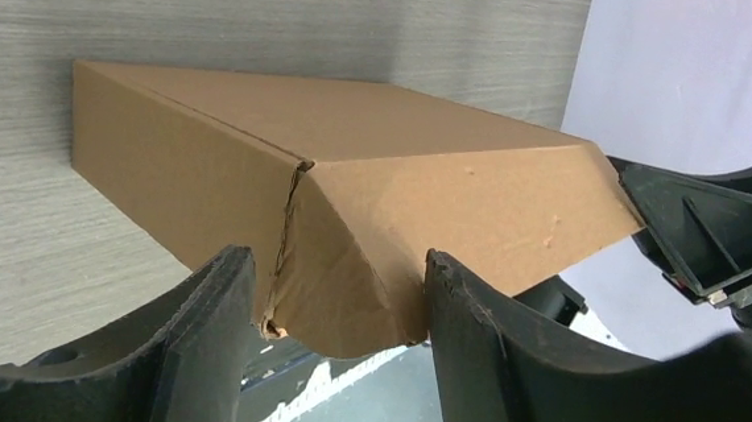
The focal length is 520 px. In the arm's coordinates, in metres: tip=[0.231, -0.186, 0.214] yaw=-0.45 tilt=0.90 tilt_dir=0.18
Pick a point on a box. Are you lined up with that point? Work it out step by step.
Box: at (343, 178)
Spot straight below the gripper: (324, 248)
Gap right in the image ≈ 0.013 m
Gap up in the image ≈ 0.017 m
Image right, in the arm's axes = (cos(yaw), sin(yaw)) = (cos(-0.45), sin(-0.45)) = (0.900, -0.435)
Image up, in the arm's axes = (-sin(yaw), cos(yaw)) = (0.435, 0.900)
Move = gap right · image right + gap up · image up = 0.013 · (0.900, -0.435) + 0.017 · (0.435, 0.900) = (0.019, 0.010) m
New position = tip + move = (0.231, -0.186) + (0.019, 0.010) = (0.250, -0.176) m
Distance to move = √(0.019² + 0.010²) = 0.021 m
Lined up (within 0.02 m)? 0.021 ≥ 0.02, so no
